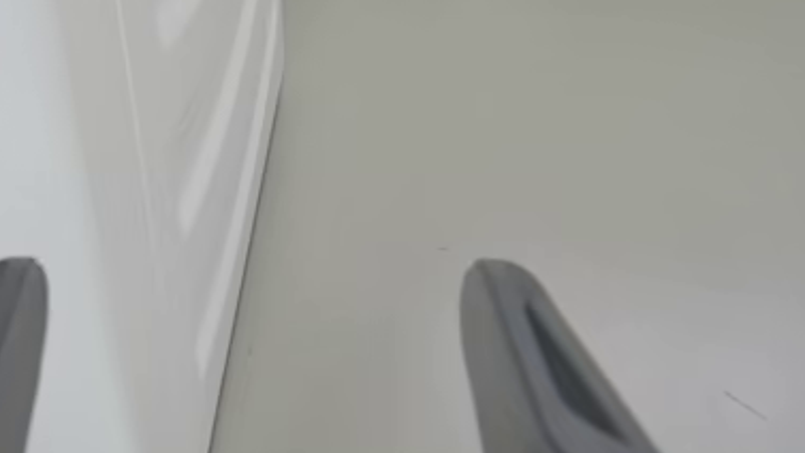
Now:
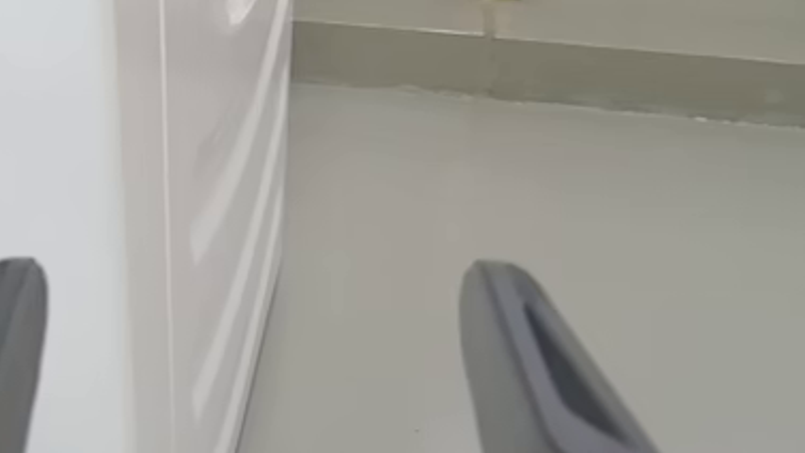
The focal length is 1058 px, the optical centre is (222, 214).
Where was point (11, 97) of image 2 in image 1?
out of view
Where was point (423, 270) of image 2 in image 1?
[438, 74]
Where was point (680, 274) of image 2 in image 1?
[720, 58]
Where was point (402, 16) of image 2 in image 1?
out of view
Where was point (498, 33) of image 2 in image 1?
out of view
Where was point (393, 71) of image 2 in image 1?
out of view
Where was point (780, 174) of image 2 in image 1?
out of view
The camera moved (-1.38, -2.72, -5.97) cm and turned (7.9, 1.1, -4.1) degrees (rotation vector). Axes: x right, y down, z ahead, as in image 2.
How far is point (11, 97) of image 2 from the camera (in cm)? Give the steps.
Match in image 1: out of view, so can't triangulate
Depth ≈ 28.4 cm
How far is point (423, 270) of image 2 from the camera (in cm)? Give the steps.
Match in image 1: (438, 74)
Lens distortion: small
With the camera's turn undone = (438, 74) rotated by (-7.9, -1.1, 4.1) degrees = (419, 236)
Shift in y = 236 − 270 = -34 px
Pixels from centre = 236 − 214 = 22 px
Depth = (focal length × move down − pixels from centre × move ahead) ÷ shift = (1058 × (-2.72) − 22 × (-5.97)) ÷ (-34) = (-2877.76 − (-131.34)) ÷ (-34) = -2746.42 ÷ (-34) = 80.8 cm
